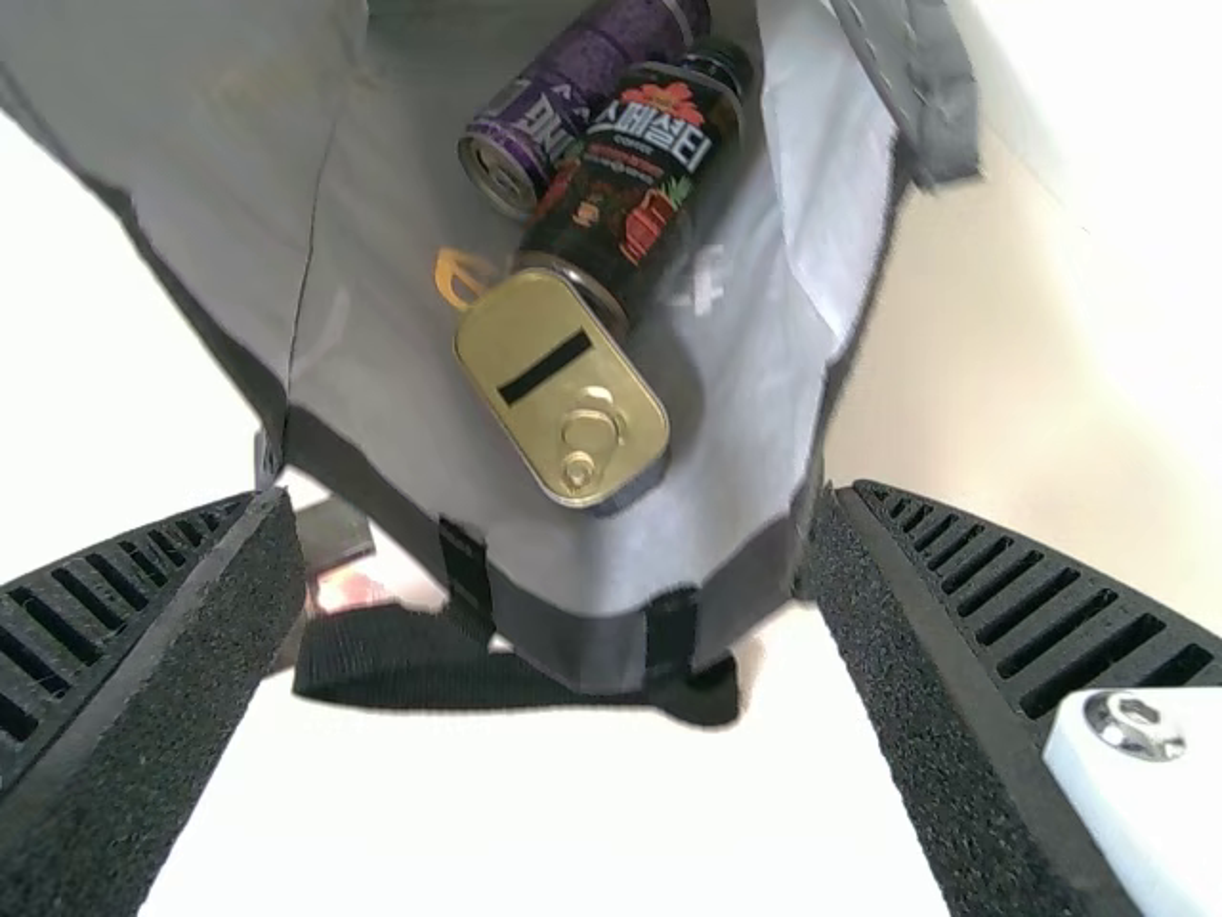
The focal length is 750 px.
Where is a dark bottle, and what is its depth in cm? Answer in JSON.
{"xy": [608, 228], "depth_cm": 31.3}
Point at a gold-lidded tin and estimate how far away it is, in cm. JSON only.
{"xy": [575, 405], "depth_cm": 29.7}
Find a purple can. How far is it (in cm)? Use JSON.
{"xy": [516, 142], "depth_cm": 35.5}
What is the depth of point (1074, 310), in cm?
34.9
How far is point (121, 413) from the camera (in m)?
0.372
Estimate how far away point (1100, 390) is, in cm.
33.2
